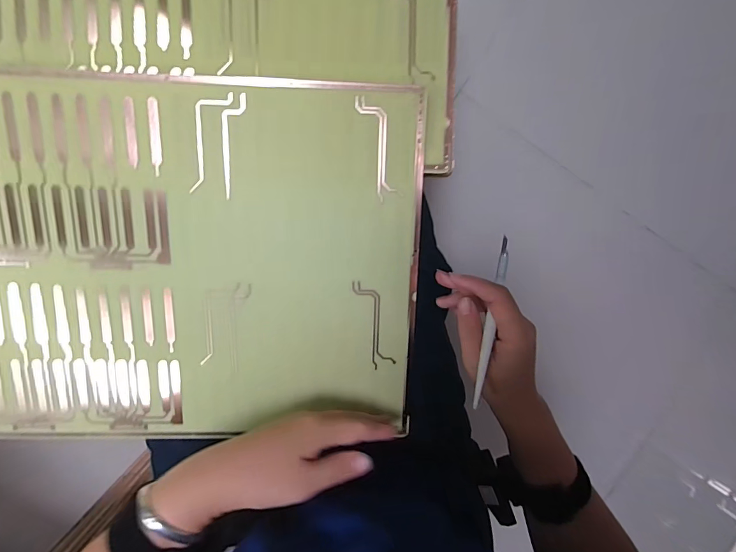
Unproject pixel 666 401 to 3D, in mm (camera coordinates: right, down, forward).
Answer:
(1009, 424, 1294)

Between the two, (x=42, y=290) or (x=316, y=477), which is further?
(x=42, y=290)

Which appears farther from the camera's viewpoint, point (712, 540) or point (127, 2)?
point (712, 540)

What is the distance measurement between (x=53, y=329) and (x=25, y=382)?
2.42 inches

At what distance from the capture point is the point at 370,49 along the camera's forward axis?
0.334 m

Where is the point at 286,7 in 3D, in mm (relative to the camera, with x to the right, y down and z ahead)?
(-70, -228, 325)

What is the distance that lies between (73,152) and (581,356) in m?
1.533

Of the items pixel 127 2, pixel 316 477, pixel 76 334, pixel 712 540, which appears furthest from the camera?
pixel 712 540

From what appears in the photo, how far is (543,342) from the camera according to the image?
4.856 feet

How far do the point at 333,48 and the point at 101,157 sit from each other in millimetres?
219

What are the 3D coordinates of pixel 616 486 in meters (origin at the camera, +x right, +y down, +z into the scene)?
(0.851, 0.722, 1.309)

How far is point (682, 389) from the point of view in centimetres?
124.9

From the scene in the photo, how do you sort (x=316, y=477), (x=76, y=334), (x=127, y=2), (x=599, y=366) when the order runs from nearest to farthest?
(x=316, y=477), (x=127, y=2), (x=76, y=334), (x=599, y=366)

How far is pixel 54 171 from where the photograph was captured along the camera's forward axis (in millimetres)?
323

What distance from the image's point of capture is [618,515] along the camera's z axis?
1293mm

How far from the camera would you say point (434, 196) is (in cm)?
152.8

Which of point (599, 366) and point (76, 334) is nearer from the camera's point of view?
point (76, 334)

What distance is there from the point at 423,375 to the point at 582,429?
52.92 inches

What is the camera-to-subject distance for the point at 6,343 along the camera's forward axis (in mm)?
351

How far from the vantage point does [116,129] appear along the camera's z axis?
0.317m

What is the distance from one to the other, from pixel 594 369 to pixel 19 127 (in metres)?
1.605

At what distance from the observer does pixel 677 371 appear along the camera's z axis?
1.241m

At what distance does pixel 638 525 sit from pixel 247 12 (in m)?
1.678
